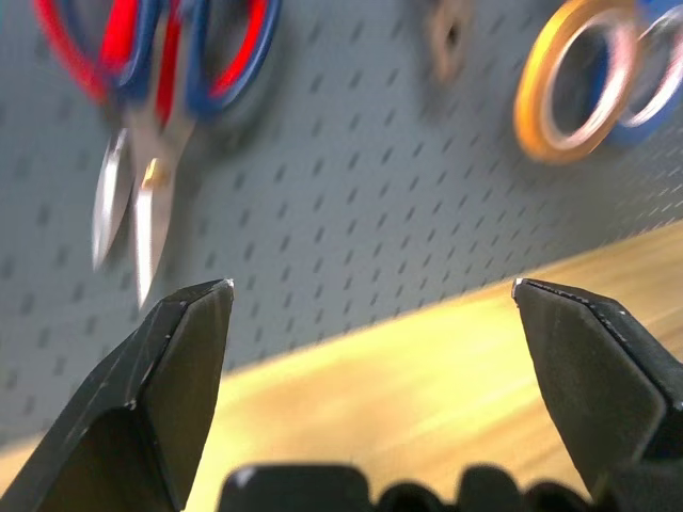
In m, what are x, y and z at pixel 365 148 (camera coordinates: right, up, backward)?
(0.014, 0.068, -0.260)

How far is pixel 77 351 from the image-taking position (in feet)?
0.811

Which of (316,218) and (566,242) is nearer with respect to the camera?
(316,218)

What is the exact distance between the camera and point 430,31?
0.782ft

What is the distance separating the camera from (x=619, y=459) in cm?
6.8

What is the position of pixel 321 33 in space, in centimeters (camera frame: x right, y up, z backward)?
(-1.0, 11.5, -21.3)

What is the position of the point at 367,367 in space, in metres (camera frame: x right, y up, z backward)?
(0.019, -0.083, -0.322)

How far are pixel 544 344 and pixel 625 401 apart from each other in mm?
26

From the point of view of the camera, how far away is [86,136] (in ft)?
0.608

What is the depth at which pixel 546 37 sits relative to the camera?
245 millimetres

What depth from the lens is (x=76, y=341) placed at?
0.243 meters

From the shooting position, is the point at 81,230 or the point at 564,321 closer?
the point at 564,321

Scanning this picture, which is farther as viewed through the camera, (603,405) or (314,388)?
(314,388)

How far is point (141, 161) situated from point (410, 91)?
0.158 metres

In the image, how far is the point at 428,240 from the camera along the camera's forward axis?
32.9cm

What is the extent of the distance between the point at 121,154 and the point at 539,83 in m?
0.239

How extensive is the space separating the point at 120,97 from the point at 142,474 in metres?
0.154

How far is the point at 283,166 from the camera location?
24.2 centimetres

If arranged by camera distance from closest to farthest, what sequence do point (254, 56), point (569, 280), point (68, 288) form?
point (254, 56) → point (68, 288) → point (569, 280)

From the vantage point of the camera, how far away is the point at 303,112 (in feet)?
0.757

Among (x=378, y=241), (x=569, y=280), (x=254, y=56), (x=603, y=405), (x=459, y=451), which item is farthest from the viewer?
(x=569, y=280)

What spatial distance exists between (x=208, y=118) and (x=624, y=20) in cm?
25.9

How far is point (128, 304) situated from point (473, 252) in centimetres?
26.6
